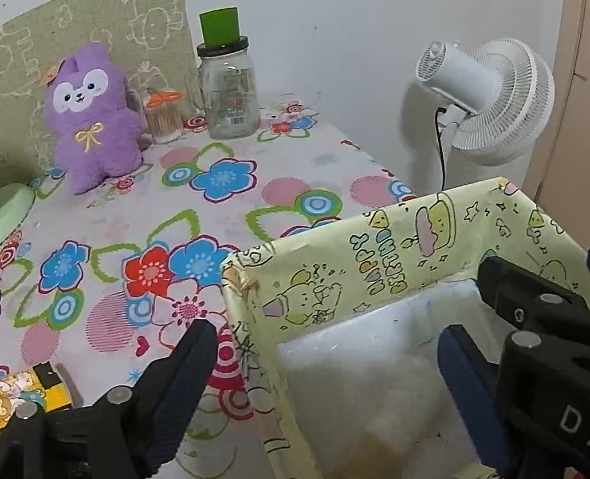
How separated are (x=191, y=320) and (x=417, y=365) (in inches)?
7.01

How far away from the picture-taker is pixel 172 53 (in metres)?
0.507

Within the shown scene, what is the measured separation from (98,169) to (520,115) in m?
0.696

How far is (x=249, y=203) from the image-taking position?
1.250 feet

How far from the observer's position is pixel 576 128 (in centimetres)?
80.7

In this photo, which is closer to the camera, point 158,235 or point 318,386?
point 318,386

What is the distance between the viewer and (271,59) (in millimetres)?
583

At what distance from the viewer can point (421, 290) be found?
25.2 cm

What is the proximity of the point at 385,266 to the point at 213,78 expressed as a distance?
0.365 m

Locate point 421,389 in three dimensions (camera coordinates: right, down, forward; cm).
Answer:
(8.2, 10.1, 20.9)

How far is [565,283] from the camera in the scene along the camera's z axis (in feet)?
0.552

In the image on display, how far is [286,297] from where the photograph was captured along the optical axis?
0.206m

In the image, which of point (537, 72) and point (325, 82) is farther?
point (325, 82)

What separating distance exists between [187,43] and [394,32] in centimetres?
42.1

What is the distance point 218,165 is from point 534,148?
3.679ft

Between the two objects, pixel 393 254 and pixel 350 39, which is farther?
pixel 350 39

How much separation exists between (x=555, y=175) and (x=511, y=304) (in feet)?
4.008

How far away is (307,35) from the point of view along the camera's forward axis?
0.575 meters

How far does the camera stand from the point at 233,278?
172 millimetres

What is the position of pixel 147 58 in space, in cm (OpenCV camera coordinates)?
(-25.2, -29.7, 49.6)

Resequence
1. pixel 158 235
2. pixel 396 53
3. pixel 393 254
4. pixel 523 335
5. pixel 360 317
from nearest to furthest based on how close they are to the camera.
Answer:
pixel 523 335, pixel 393 254, pixel 360 317, pixel 158 235, pixel 396 53

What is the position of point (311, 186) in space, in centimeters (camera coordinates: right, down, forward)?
(1.9, -5.9, 39.1)

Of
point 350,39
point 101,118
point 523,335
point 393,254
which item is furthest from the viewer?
point 350,39
